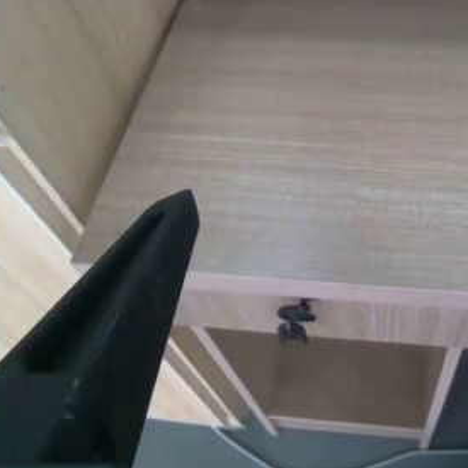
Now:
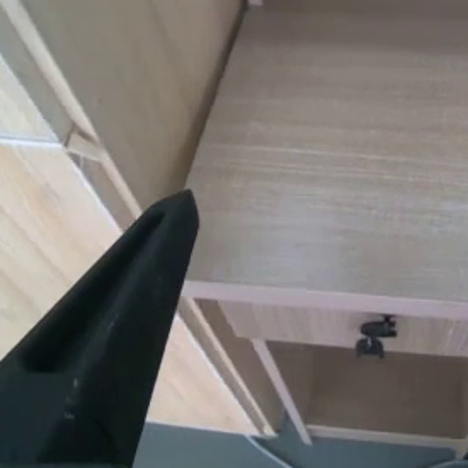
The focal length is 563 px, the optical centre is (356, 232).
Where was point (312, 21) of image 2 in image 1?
[247, 11]
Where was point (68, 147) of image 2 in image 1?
out of view
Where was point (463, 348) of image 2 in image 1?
[391, 332]
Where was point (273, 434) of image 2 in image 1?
[238, 425]
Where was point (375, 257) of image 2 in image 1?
[287, 241]
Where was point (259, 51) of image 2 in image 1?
[192, 42]
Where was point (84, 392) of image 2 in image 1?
on the gripper
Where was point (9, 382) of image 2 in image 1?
on the gripper
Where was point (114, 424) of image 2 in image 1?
on the gripper
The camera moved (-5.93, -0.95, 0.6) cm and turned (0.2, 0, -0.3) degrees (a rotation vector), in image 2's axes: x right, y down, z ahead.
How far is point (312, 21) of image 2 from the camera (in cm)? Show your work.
Match in image 1: (247, 11)
Lens distortion: small
With the camera's turn undone = (247, 11) rotated by (-0.2, 0, 0.3) degrees = (248, 13)
Parallax in x = 248 - 312 = -64 px
Pixels from centre = 248 - 356 = -108 px
Depth = (focal length * move right - pixels from centre * move ahead) / parallax = (563 * (-5.93) - (-108) * 0.6) / (-64) = (-3338.59 - (-64.8)) / (-64) = -3273.79 / (-64) = 51.2 cm
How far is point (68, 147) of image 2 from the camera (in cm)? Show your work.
Match in image 1: out of view, so can't triangulate
Estimated depth ~ 31.1 cm
